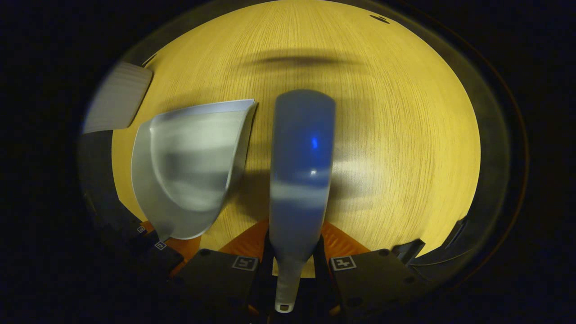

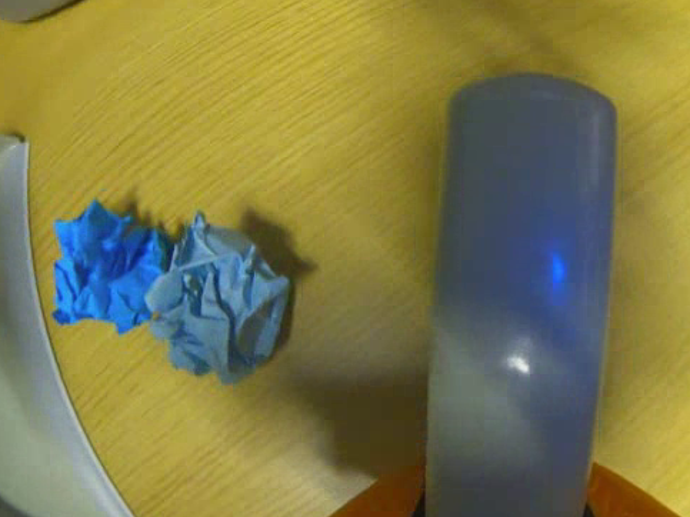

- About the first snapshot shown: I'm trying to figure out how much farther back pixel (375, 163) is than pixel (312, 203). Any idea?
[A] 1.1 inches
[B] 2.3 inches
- B
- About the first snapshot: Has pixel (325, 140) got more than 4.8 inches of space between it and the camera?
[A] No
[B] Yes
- A
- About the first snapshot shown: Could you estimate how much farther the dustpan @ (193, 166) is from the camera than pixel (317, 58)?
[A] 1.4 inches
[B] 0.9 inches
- A
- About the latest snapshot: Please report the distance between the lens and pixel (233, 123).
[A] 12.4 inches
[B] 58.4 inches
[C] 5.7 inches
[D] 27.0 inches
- C
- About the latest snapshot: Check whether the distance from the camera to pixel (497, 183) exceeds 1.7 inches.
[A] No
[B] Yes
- B
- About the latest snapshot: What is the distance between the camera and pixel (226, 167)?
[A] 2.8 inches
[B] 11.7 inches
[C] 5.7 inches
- C
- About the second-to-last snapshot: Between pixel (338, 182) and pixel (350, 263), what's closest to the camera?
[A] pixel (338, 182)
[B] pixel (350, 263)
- B
